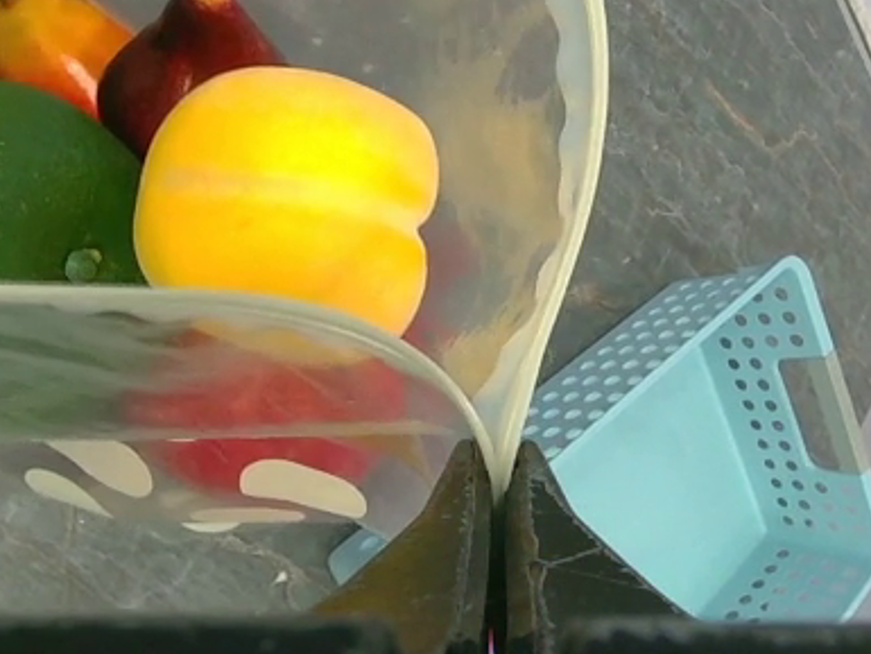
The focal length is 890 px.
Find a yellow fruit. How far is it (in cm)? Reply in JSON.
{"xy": [288, 184], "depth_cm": 16.2}
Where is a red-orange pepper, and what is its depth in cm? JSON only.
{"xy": [50, 37], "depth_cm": 22.3}
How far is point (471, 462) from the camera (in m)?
0.128
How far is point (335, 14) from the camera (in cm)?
39.0
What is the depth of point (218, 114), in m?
0.165
